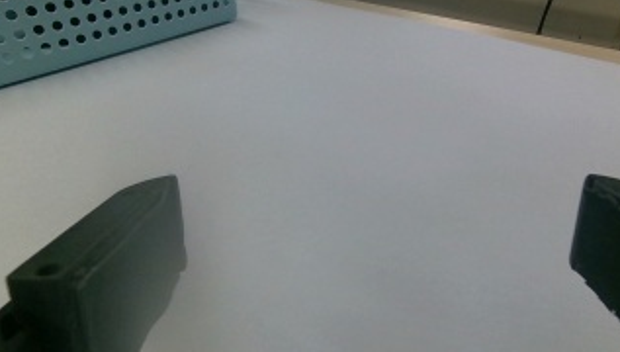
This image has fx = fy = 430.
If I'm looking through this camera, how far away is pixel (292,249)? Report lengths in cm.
Around 20.3cm
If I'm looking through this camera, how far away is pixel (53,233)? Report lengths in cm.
Around 22.3cm
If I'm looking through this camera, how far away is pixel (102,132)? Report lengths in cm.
Around 30.5cm
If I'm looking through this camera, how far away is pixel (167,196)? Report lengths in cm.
Around 8.2cm
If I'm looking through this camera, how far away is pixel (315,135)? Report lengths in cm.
Around 28.4cm
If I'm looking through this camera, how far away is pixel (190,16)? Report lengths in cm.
Around 46.1cm
